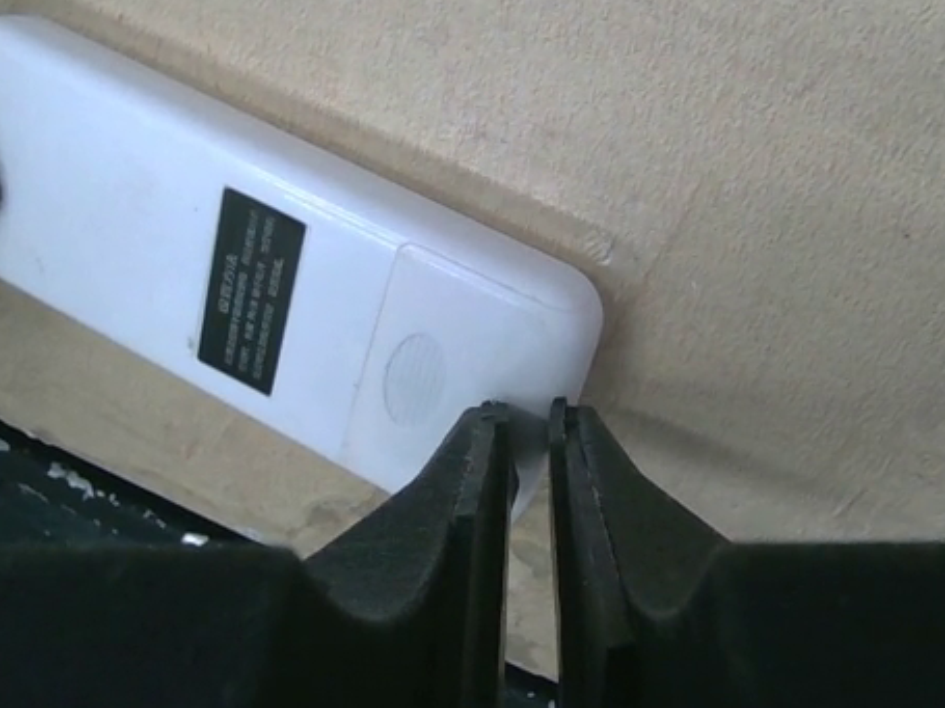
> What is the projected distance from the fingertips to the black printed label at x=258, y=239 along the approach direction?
2.8 centimeters forward.
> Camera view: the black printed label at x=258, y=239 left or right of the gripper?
The answer is left.
